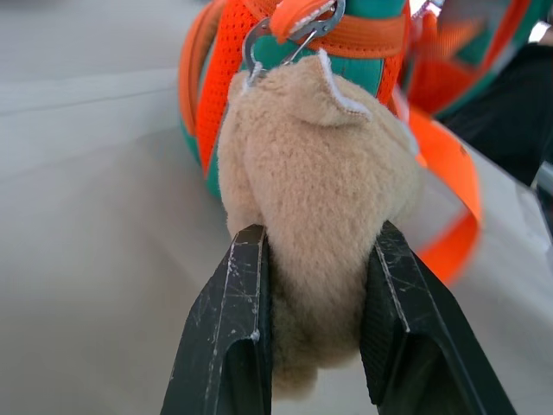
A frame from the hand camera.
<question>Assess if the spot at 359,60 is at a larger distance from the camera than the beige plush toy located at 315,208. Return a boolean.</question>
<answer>True</answer>
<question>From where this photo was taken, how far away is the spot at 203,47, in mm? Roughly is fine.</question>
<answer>158 millimeters.</answer>
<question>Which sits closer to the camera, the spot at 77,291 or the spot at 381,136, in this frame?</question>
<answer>The spot at 381,136.</answer>
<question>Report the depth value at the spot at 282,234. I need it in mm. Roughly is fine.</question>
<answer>77 millimeters.</answer>
